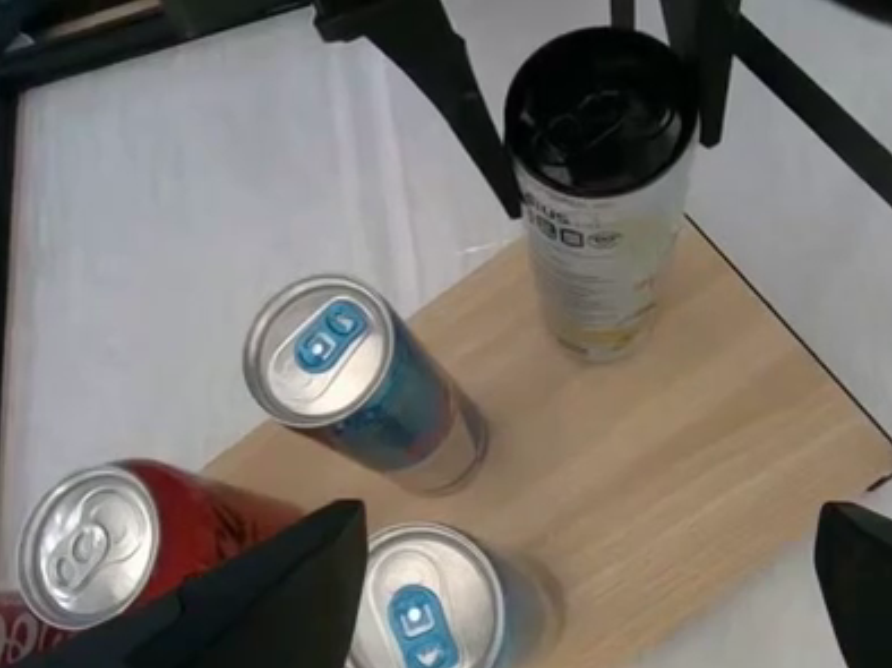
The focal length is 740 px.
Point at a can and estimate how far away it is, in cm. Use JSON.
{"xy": [601, 103], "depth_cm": 21.0}
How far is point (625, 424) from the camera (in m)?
0.339
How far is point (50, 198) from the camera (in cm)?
50.8
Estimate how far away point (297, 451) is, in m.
0.369
